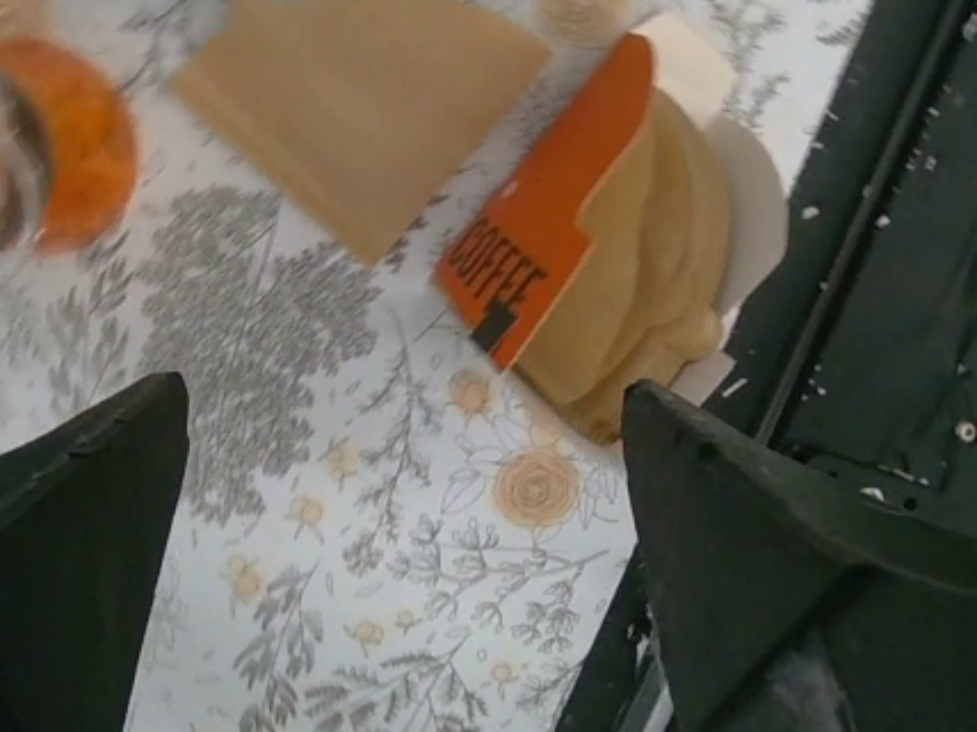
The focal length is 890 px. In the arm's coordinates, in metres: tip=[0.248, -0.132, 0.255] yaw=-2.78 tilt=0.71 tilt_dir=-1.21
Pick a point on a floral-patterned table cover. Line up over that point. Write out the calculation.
Floral-patterned table cover: pixel (400, 546)
Spot straight below the gripper: (406, 246)
Error right in the picture: about 0.000 m
Error up in the picture: about -0.142 m
Picture right, in the arm's axes = (cos(yaw), sin(yaw)) = (cos(-2.78), sin(-2.78)) = (-0.935, -0.354)
Picture up, in the arm's axes = (-sin(yaw), cos(yaw)) = (0.354, -0.935)
Move = error right * picture right + error up * picture up = 0.000 * (-0.935, -0.354) + (-0.142) * (0.354, -0.935) = (-0.050, 0.133) m
Target = tip + move = (0.248, -0.132) + (-0.050, 0.133) = (0.198, 0.001) m
Length of the move = sqrt((-0.050)^2 + 0.133^2) = 0.142 m
Already lined up (within 0.02 m)? 0.142 >= 0.02, so no
